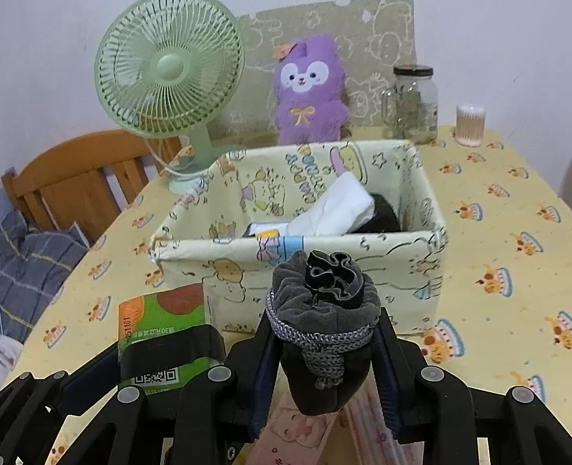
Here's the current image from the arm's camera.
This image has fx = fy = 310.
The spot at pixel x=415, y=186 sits 216 mm from the camera.
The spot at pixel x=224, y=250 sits 182 mm from the camera.
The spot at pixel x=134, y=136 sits 686 mm from the camera.
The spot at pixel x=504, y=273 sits 231 mm from the camera.
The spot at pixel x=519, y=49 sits 420 mm from the camera.
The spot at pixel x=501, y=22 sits 400 mm from the camera.
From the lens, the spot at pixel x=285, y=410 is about 177 mm away.
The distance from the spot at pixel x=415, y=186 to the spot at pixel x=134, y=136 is 710 mm.
